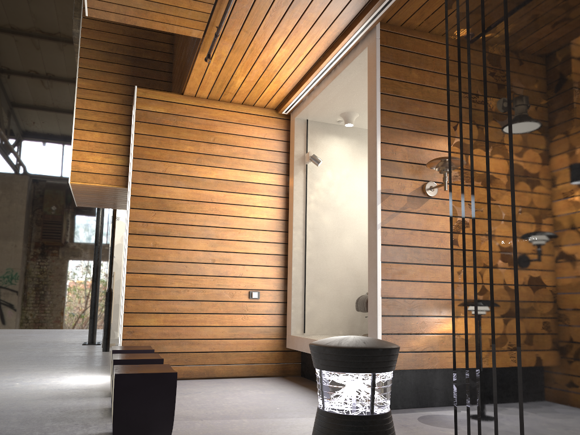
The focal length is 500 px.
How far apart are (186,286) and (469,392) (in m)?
4.33

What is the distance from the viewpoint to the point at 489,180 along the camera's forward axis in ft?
4.04

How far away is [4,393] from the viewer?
4.28 metres

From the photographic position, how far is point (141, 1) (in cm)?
383

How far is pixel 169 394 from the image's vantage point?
286 centimetres

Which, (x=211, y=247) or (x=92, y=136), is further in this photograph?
(x=92, y=136)

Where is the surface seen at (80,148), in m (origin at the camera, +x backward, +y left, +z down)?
(-6.21, 2.59, -1.17)

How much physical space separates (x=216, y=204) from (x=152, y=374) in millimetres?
2912

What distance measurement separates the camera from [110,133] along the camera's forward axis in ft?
20.8

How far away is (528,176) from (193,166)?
15.2 ft

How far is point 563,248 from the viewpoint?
118 centimetres

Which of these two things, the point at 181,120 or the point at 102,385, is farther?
the point at 181,120

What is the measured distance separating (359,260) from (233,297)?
153 centimetres

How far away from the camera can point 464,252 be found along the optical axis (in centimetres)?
130

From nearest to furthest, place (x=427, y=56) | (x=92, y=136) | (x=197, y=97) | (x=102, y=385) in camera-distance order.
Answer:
1. (x=427, y=56)
2. (x=102, y=385)
3. (x=197, y=97)
4. (x=92, y=136)

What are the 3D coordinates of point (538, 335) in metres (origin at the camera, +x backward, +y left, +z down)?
(-1.13, -0.56, 0.21)

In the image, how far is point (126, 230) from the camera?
5183mm

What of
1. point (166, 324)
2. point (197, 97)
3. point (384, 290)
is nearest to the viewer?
point (384, 290)

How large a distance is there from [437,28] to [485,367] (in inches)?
143

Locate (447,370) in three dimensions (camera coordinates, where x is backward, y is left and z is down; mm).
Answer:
(-4084, -1284, 1043)

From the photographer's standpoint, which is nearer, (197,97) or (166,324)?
(166,324)

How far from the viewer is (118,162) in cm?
634

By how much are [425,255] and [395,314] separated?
0.53 meters
